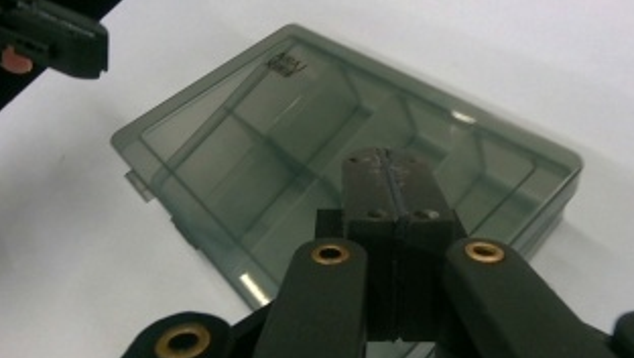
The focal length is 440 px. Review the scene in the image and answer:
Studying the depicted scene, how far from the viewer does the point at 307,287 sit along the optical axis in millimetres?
68

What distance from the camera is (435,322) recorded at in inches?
3.19

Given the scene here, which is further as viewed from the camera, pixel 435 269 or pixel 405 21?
pixel 405 21

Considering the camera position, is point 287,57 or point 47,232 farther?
point 47,232

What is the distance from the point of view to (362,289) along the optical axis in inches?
2.62

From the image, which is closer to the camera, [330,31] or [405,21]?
[405,21]

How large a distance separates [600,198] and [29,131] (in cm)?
49.4

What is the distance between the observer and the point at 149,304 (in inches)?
11.19

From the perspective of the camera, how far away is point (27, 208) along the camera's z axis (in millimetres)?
393

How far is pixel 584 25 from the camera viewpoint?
0.25 m

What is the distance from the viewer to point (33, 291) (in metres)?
0.34

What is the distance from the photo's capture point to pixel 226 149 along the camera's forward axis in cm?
27.8

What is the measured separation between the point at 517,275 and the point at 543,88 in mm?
211

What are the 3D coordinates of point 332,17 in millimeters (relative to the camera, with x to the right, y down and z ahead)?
(13, -127, 351)

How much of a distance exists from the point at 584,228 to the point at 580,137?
0.05m

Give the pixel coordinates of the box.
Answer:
[255,143]

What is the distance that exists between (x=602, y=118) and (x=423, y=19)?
14.0 cm

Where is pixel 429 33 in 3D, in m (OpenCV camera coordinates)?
(0.077, -0.099, 0.299)
